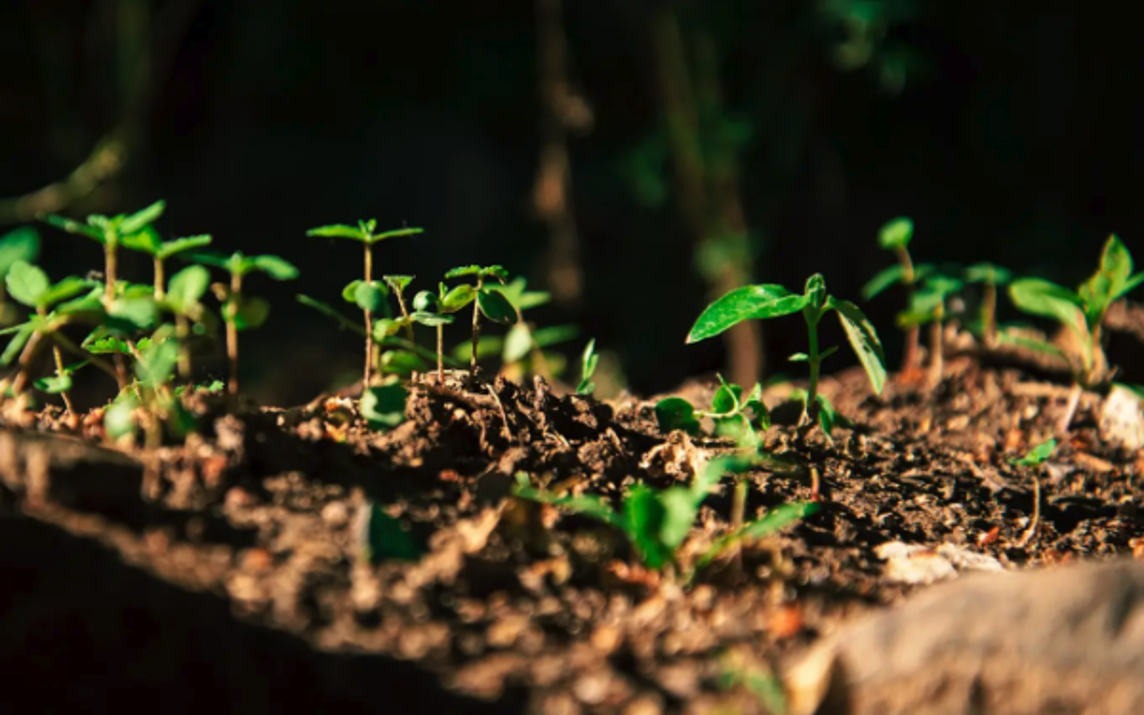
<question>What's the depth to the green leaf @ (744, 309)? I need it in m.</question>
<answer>0.308</answer>
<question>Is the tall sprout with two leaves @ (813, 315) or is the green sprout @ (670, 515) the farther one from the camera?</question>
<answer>tall sprout with two leaves</answer>
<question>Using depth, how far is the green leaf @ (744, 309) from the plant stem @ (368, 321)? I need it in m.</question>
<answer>0.074</answer>
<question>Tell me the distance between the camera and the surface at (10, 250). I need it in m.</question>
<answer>0.277</answer>
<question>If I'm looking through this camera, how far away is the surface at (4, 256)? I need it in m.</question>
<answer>0.276</answer>
